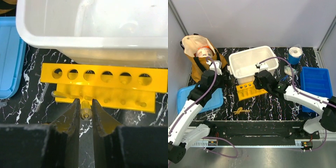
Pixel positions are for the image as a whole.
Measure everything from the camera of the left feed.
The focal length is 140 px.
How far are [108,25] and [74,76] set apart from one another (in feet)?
0.570

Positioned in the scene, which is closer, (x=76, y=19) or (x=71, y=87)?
(x=71, y=87)

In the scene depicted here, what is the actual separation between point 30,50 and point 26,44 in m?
0.024

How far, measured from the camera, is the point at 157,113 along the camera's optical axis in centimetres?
29.2

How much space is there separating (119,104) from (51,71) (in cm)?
16.2

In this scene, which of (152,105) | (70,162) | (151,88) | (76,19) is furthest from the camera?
(76,19)

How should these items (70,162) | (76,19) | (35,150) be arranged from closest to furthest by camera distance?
1. (35,150)
2. (70,162)
3. (76,19)

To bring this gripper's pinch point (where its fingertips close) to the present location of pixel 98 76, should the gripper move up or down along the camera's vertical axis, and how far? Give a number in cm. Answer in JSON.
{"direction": "up", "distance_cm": 3.4}

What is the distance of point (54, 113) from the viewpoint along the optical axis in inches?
13.93

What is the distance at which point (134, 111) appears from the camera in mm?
305

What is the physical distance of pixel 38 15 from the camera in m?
0.224

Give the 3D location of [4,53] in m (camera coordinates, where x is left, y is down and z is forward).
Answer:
(0.233, -0.089, 0.407)

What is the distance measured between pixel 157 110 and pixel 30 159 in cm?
31.8

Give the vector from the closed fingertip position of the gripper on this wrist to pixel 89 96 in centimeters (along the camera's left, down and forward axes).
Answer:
(-1.0, 0.9, 17.1)

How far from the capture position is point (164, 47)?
0.142m

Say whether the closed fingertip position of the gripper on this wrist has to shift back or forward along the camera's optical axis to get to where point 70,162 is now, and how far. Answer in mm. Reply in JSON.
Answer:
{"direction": "back", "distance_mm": 80}

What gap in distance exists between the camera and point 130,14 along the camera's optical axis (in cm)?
33.2

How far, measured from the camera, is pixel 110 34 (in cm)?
33.8

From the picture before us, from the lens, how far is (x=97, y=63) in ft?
1.050

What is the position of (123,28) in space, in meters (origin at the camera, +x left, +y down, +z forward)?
(-0.097, -0.135, 0.332)

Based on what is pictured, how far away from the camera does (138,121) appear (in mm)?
301

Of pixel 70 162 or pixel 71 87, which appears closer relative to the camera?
pixel 70 162

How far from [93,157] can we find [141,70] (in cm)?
22.6

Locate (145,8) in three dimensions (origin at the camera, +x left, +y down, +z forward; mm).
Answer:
(-148, -183, 325)

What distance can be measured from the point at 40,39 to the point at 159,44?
0.471 feet

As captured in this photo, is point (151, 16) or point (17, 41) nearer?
point (151, 16)

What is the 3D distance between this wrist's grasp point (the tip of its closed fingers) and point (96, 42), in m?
0.071
